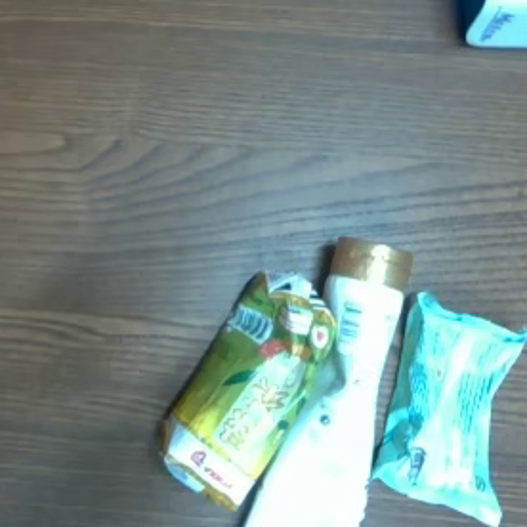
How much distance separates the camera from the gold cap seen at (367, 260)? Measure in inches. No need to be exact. ~15 in.
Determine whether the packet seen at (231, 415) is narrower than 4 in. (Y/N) Y.
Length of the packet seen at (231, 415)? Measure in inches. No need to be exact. ~5 in.
